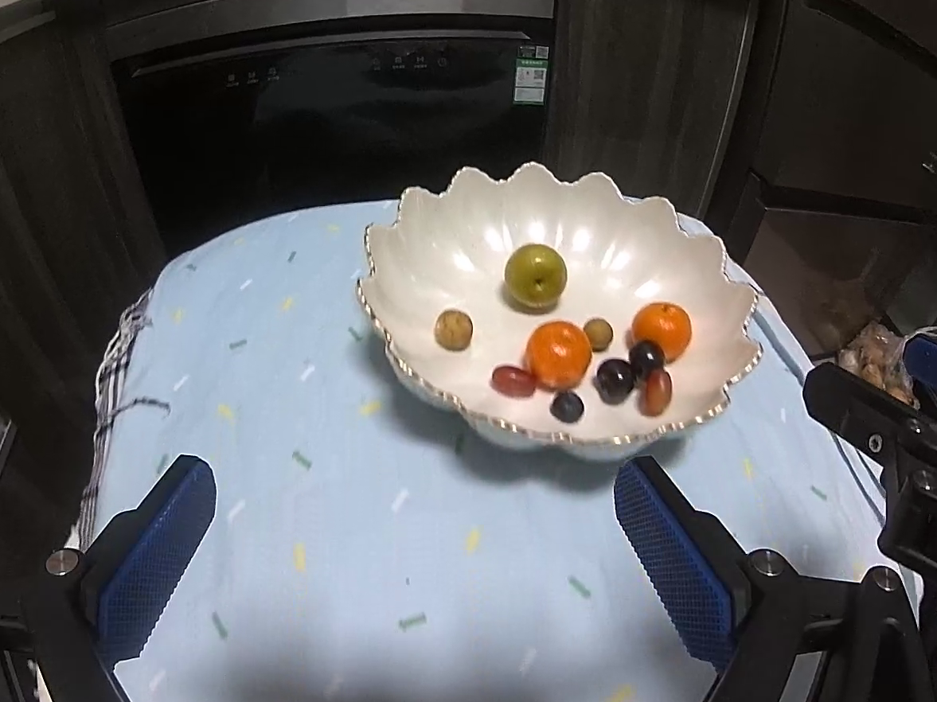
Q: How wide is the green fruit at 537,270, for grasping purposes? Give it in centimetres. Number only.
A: 4.7
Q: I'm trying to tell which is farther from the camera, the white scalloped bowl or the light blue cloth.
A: white scalloped bowl
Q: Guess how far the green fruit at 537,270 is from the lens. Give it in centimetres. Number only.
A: 34.9
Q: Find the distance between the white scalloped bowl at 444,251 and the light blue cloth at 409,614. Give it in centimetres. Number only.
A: 27.2
